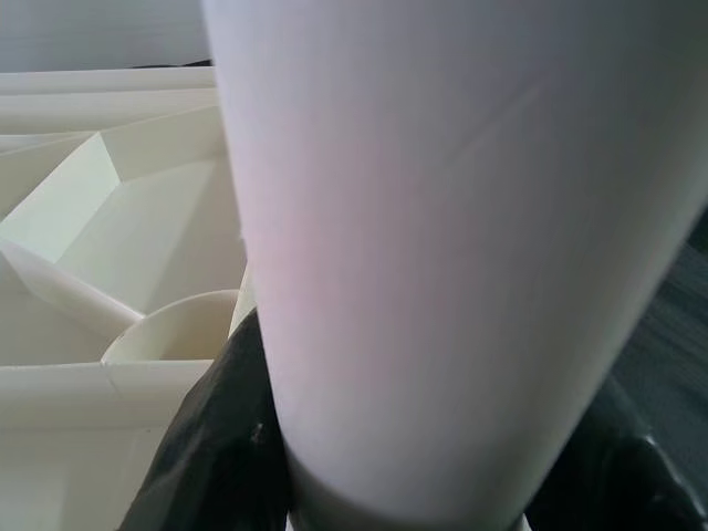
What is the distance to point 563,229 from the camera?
4.3cm

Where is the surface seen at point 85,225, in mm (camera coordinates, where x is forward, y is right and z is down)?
(269, -163, -22)

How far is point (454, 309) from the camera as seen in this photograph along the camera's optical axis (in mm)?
48

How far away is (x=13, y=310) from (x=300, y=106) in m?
0.233

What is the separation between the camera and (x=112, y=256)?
0.794ft

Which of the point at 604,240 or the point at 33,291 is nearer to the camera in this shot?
the point at 604,240

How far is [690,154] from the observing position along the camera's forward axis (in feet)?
0.135

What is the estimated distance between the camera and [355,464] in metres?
0.054

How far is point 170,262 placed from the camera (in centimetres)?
23.8

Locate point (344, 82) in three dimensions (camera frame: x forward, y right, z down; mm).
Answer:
(37, -1, -15)

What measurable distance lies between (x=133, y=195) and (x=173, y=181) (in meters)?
0.028

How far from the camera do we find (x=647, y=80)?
36 mm

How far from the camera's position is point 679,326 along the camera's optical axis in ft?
0.660

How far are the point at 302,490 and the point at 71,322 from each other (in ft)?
0.596

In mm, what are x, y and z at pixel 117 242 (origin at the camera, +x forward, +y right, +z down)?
(254, -135, -10)

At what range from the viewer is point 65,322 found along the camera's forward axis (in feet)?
0.652

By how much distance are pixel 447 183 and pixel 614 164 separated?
15mm

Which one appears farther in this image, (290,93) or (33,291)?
(33,291)

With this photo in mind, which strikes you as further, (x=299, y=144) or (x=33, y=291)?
(x=33, y=291)
